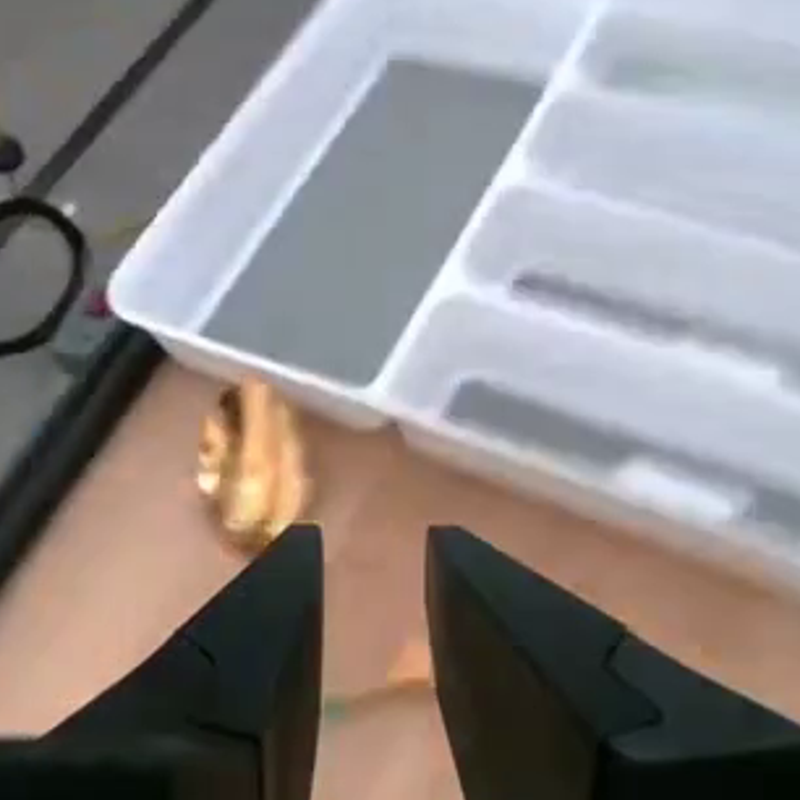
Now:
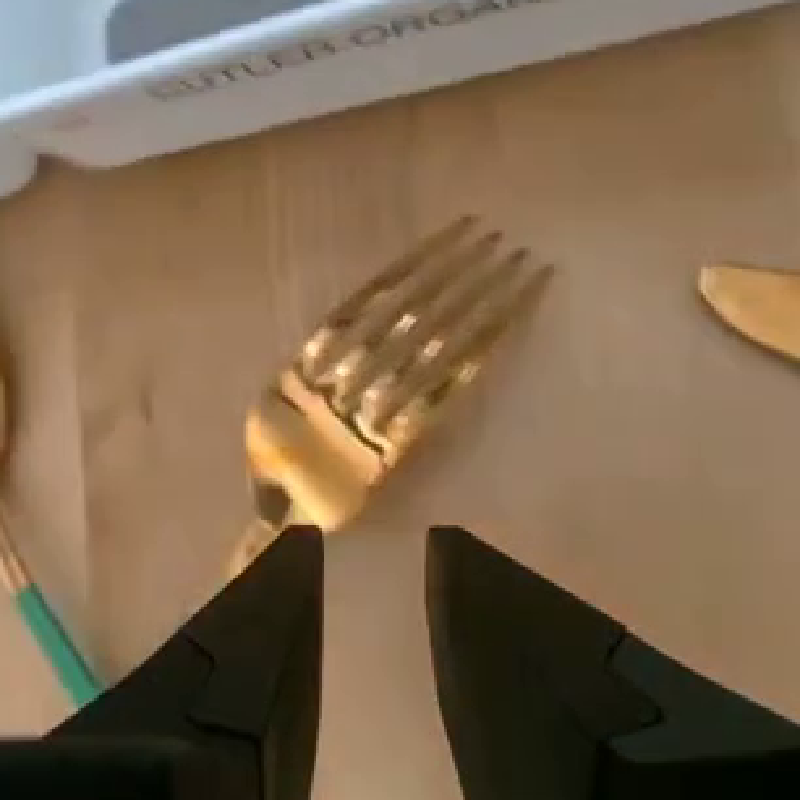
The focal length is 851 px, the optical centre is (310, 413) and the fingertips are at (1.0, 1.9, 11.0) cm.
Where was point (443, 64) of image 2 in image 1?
[612, 520]
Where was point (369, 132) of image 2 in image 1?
[558, 522]
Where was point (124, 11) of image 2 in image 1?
[468, 384]
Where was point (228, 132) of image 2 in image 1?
[492, 480]
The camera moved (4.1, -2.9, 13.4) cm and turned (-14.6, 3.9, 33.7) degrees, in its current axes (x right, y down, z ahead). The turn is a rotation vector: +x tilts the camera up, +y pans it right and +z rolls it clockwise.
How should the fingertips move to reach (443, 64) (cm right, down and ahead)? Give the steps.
Match in image 1: (612, 520)
Lens distortion: small
Without the rotation = (612, 520) rotated by (14.6, -3.9, -33.7) degrees = (504, 144)
Disparity in y = 144 - 64 = 80 px
Pixels from centre = 144 - 413 = -269 px
Depth = (focal length · move down - pixels from centre · move ahead) / disparity = (851 · (-2.9) - (-269) · 13.4) / 80 = (-2467.9 - (-3604.6)) / 80 = 1136.7 / 80 = 14.2 cm
Right of the camera = (x - centre x) · depth / focal length = (443 - 310) · 14.2 / 851 = 2.2 cm
Down from the camera = (y - centre y) · depth / focal length = (64 - 413) · 14.2 / 851 = -5.8 cm
Offset = (right, down, depth) - fingertips = (2.2, -5.8, 14.2) - (1.0, 1.9, 11.0) = (1.2, -7.7, 3.2) cm
Would closing now pinch that exact spot? no
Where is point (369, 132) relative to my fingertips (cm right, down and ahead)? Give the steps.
Match in image 1: (558, 522)
Lens distortion: small
Without the rotation = (558, 522) rotated by (14.6, -3.9, -33.7) degrees = (460, 176)
Disparity in x = 460 - 369 = 91 px
Pixels from centre = 460 - 310 = 150 px
Depth = (focal length · move right - pixels from centre · move ahead) / disparity = (851 · 4.1 - 150 · 13.4) / 91 = (3489.1 - 2010) / 91 = 1479.1 / 91 = 16.3 cm
Right of the camera = (x - centre x) · depth / focal length = (369 - 310) · 16.3 / 851 = 1.1 cm
Down from the camera = (y - centre y) · depth / focal length = (132 - 413) · 16.3 / 851 = -5.4 cm
Offset = (right, down, depth) - fingertips = (1.1, -5.4, 16.3) - (1.0, 1.9, 11.0) = (0.1, -7.3, 5.3) cm
Would closing now pinch that exact spot? no
